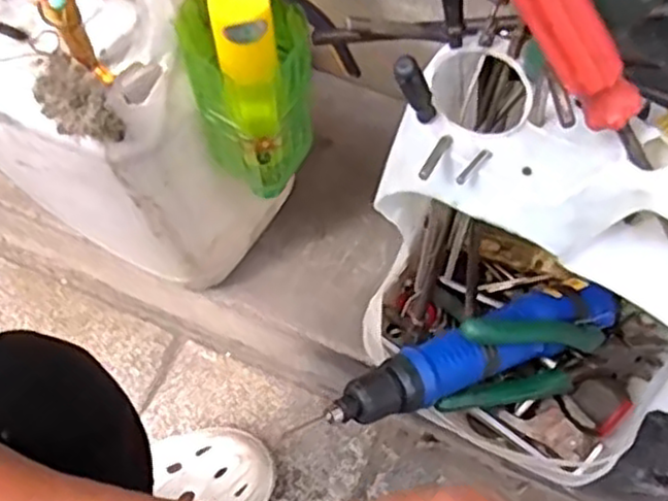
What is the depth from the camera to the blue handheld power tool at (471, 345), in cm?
55.1
